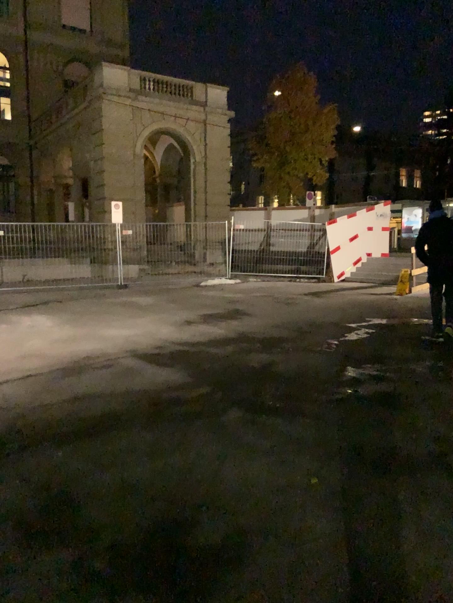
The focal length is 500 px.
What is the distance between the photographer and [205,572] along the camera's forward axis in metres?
2.15

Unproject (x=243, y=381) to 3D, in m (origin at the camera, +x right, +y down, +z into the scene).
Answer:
(0.17, 0.83, 4.81)

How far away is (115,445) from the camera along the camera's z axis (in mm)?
3449

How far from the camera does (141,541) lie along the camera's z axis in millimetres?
2352

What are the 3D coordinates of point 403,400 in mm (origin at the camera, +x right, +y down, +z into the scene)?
(1470, 874, 4152)

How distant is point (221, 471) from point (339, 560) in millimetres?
981

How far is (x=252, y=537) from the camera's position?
2369 mm

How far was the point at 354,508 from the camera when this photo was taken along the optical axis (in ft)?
8.48

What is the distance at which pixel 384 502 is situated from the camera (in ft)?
8.66

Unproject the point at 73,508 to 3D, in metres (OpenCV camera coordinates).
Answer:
(-0.80, 1.13, 2.64)

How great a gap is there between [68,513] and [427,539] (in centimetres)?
176

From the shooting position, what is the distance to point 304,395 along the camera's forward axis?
4.38 meters

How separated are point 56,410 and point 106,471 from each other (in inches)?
51.8

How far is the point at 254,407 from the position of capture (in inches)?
163

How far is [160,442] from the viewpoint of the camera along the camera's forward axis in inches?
136
